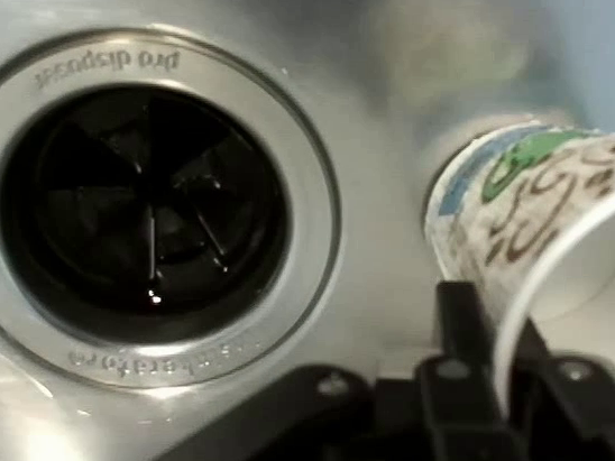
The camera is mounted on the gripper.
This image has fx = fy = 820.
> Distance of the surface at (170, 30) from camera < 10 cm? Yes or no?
no
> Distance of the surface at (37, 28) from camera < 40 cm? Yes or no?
yes
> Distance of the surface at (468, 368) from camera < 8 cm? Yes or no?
no
